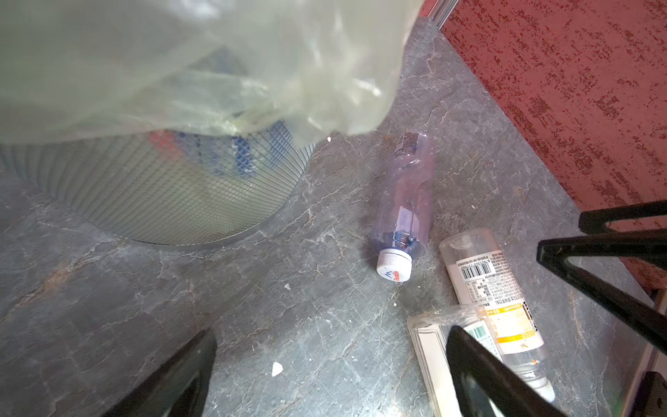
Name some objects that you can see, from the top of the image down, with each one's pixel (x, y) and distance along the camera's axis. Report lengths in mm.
1. clear plastic bottle: [401, 231]; 222 mm
2. clear plastic bottle: [478, 271]; 238 mm

